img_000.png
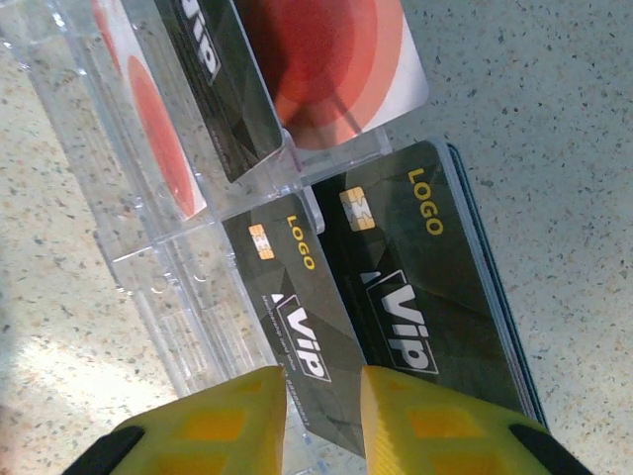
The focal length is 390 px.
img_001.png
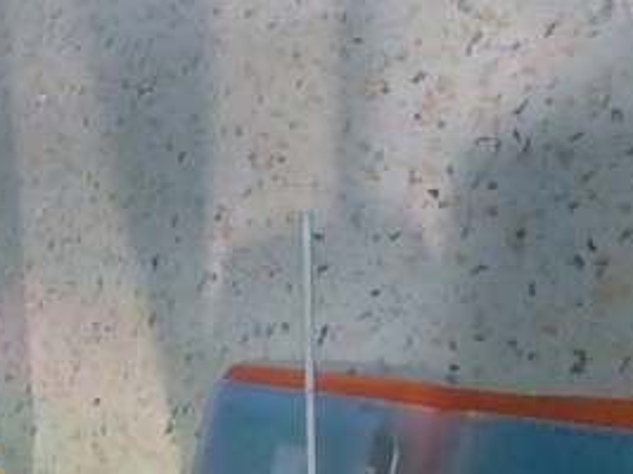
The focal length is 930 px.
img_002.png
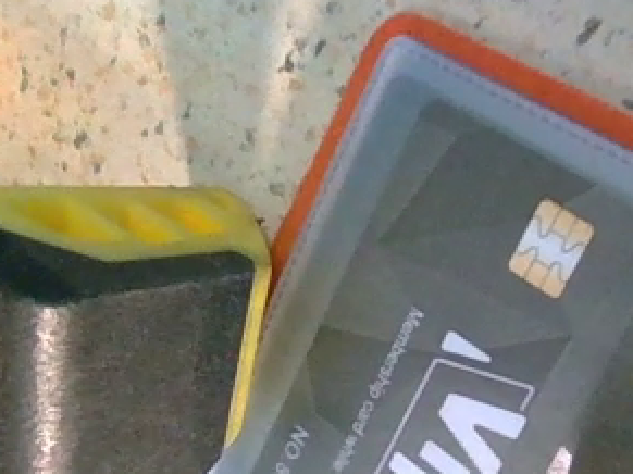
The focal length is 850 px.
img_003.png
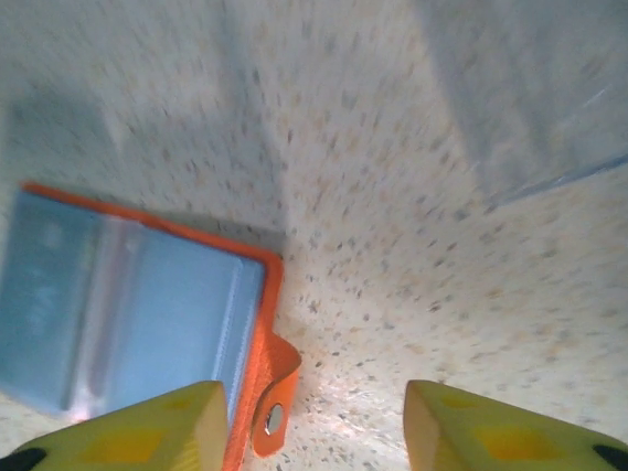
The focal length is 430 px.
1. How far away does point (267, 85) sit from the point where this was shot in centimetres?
~17.4 cm.
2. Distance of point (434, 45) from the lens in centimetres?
~15.7 cm.
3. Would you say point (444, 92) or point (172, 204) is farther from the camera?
Point (172, 204).
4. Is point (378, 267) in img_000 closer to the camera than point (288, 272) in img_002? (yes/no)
Yes.
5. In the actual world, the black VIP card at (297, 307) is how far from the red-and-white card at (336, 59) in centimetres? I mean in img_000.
~6.9 cm.
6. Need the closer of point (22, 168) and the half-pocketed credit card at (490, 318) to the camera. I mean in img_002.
The half-pocketed credit card at (490, 318).
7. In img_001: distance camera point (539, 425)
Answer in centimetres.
~12.4 cm.
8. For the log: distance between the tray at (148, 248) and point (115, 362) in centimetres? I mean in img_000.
~5.7 cm.
